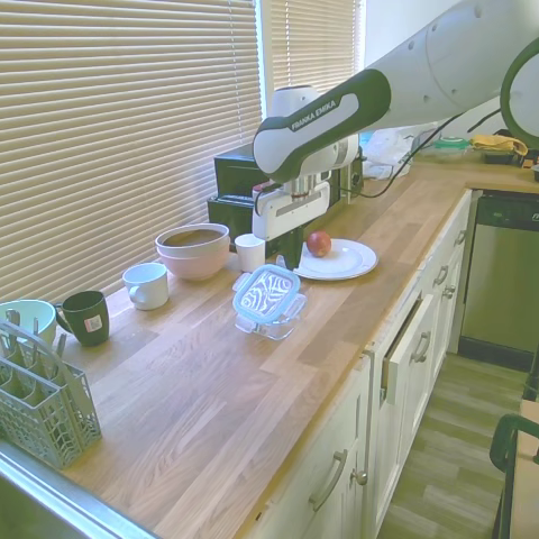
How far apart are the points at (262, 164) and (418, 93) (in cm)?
25.0
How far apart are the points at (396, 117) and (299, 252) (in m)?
0.413
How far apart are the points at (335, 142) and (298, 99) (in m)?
0.185
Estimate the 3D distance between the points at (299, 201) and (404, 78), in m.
0.365
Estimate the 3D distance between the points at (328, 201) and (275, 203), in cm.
16.4
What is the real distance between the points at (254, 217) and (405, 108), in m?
0.351
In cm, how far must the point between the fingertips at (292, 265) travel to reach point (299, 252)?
3.5
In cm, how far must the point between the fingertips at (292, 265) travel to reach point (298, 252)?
3.6
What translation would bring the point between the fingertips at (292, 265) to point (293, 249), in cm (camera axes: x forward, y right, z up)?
-3.5, 0.1, 3.1
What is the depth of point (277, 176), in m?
0.666
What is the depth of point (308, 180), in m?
0.797
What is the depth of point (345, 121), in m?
0.549
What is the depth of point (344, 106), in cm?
54.5
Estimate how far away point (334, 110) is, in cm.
55.6
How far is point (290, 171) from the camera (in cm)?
65.0
